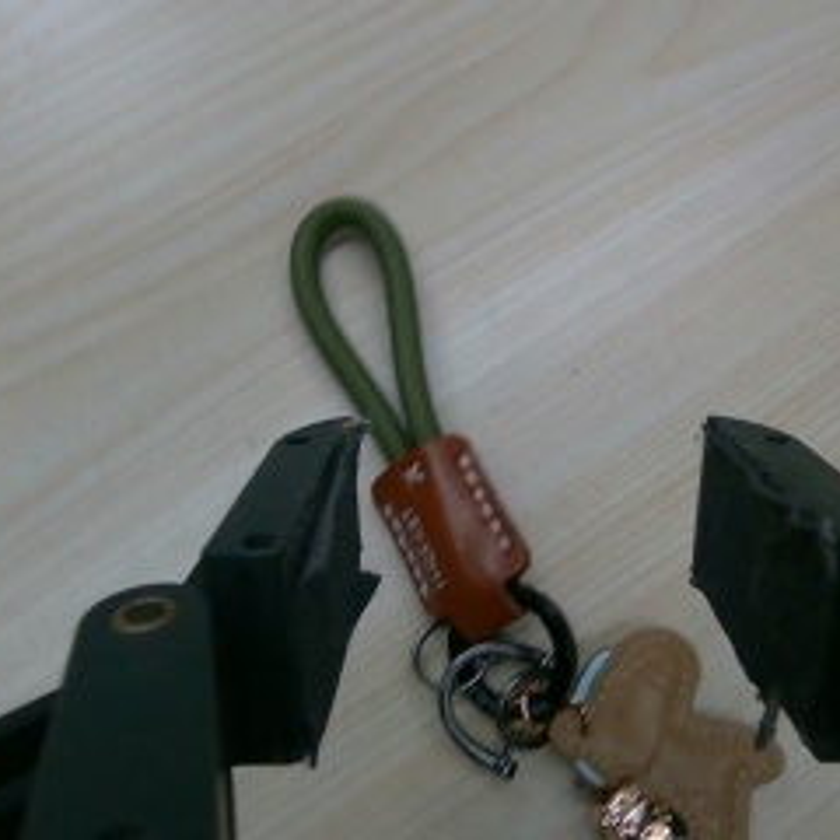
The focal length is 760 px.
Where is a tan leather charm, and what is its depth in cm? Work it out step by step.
Location: (631, 733)
Edge pixels: (582, 679), (757, 782)
Apparent span = sqrt((757 - 582)**2 + (782 - 679)**2) = 203 px
True span ~ 4.1 cm
Depth = focal length * true span / apparent span = 760 * 4.1 / 203 = 15.3 cm
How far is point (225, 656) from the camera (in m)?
0.07
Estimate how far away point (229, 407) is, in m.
0.17
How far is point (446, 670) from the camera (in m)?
0.15
